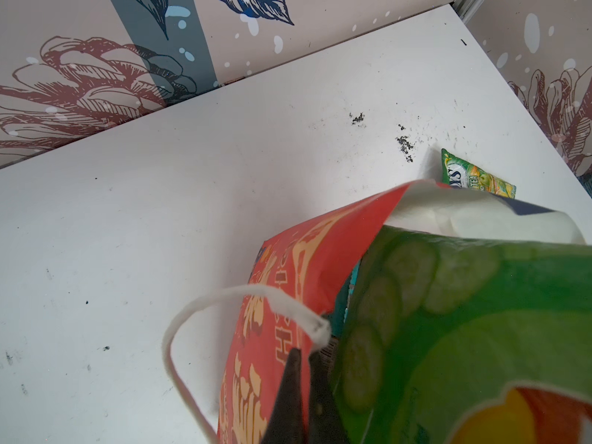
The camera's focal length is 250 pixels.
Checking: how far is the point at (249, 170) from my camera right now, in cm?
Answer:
37.6 cm
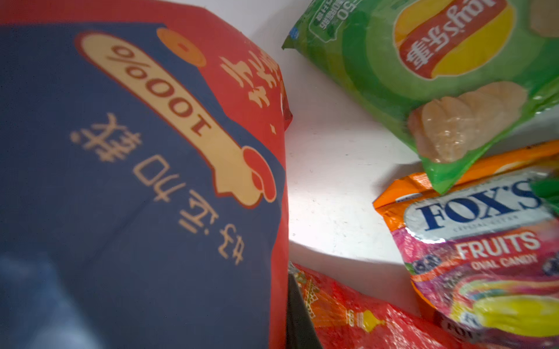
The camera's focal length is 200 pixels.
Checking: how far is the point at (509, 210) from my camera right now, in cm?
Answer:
14.1 cm
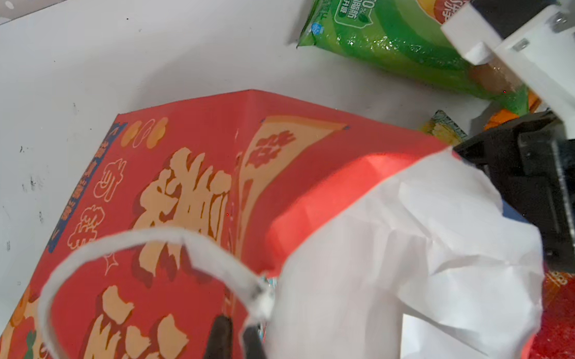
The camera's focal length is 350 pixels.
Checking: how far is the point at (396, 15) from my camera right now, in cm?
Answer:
35.1 cm
